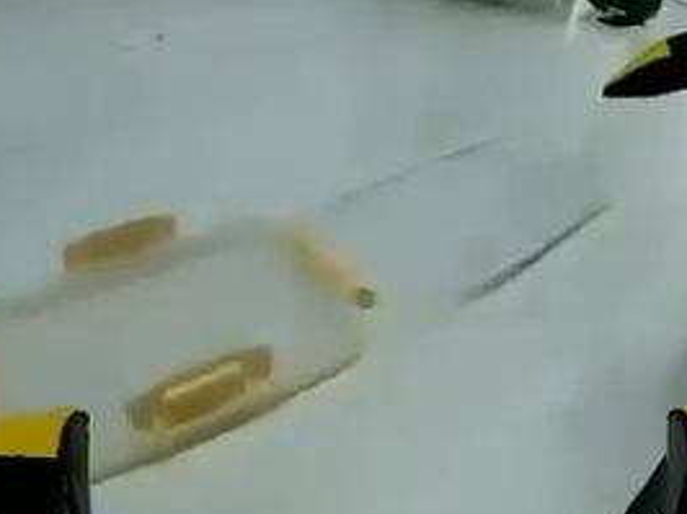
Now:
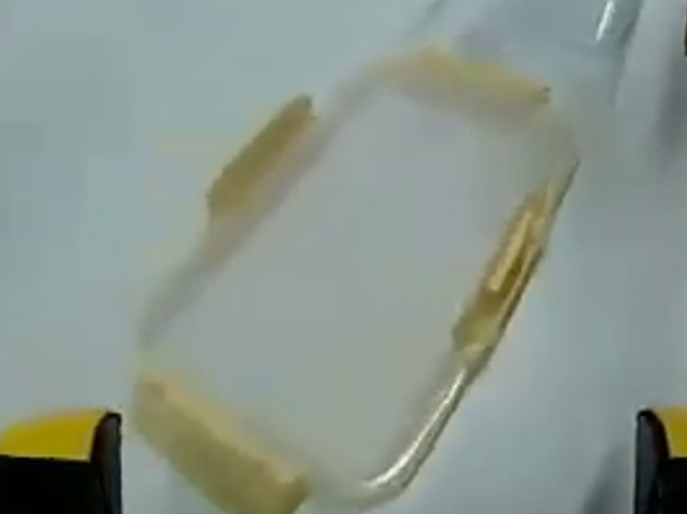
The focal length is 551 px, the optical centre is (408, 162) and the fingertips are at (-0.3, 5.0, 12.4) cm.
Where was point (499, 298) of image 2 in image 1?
[178, 411]
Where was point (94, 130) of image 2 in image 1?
[57, 175]
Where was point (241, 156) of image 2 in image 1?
[99, 234]
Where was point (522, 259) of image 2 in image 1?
[218, 396]
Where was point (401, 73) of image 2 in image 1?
[272, 236]
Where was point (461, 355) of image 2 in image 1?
[139, 435]
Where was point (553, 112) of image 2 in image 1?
[368, 314]
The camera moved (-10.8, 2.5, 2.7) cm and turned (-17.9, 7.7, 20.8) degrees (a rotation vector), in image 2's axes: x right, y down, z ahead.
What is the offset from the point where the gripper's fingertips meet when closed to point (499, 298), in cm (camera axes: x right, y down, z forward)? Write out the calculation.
Same point in image 1: (178, 411)
Lens distortion: significant, but it mostly cancels in the depth
With the camera's turn undone = (178, 411) rotated by (17.9, -7.7, -20.8) degrees = (188, 307)
Parallax in x = 188 - 499 = -311 px
Pixels from centre = 188 - 408 = -220 px
Depth = (focal length * move right - pixels from centre * move ahead) / parallax = (551 * (-10.8) - (-220) * 2.7) / (-311) = (-5950.8 - (-594)) / (-311) = -5356.8 / (-311) = 17.2 cm
Right of the camera ~ 2.9 cm
Down from the camera ~ 4.4 cm
Offset = (right, down, depth) - fingertips = (2.9, 4.4, 17.2) - (-0.3, 5.0, 12.4) = (3.2, -0.6, 4.8) cm
Would the fingertips close on that exact spot? no
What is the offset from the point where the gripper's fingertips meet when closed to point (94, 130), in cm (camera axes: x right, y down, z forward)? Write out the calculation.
Same point in image 1: (57, 175)
Lens distortion: too large to triangulate
Depth ~ 25.9 cm
Right of the camera ~ -16.7 cm
Down from the camera ~ -1.7 cm
Offset = (right, down, depth) - fingertips = (-16.7, -1.7, 25.9) - (-0.3, 5.0, 12.4) = (-16.4, -6.7, 13.5) cm
Would the fingertips close on that exact spot? no
